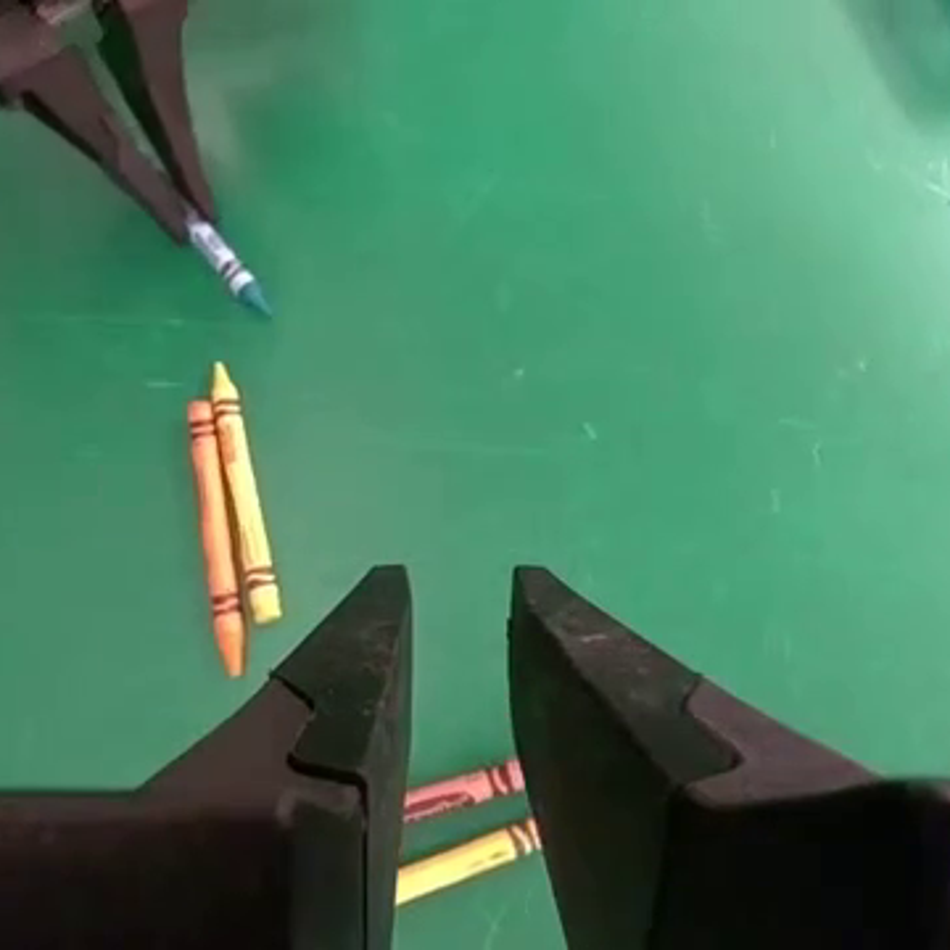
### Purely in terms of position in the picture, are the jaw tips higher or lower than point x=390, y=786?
higher

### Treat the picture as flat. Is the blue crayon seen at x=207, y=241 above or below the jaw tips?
above

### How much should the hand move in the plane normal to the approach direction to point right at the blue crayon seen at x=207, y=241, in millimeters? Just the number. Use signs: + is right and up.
(-77, 24)

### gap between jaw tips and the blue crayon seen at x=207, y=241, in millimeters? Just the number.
235

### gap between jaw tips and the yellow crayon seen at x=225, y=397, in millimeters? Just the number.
200

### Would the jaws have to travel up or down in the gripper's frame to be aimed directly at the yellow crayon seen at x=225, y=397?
down

